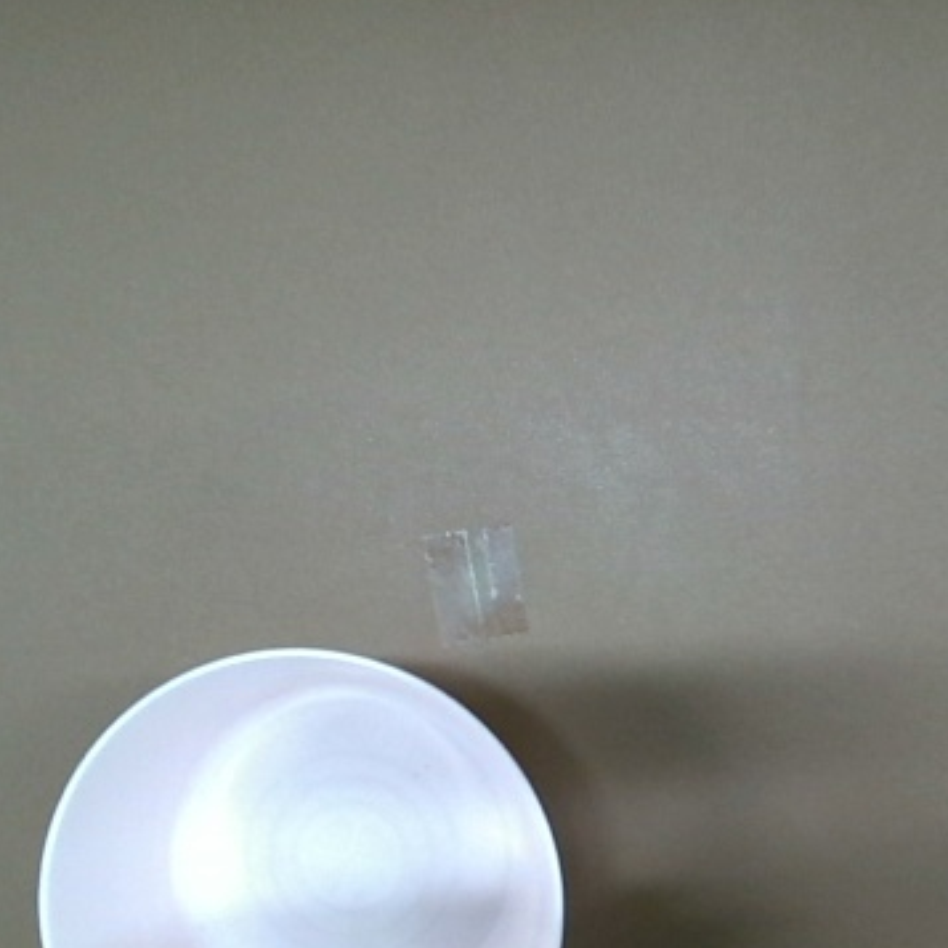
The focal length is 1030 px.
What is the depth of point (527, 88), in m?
0.270
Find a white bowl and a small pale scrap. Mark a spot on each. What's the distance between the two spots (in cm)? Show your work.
White bowl: pixel (293, 827), depth ≈ 27.5 cm
Small pale scrap: pixel (471, 561), depth ≈ 27.5 cm
Difference in the image plane ≈ 8.6 cm
Depth difference = 27.5 − 27.5 = 0.0 cm
Straight-line distance = √(difference in the image plane² + depth difference²) = √(8.6² + 0.0²) = 8.6 cm
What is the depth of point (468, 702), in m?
0.277
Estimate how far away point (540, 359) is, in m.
0.273
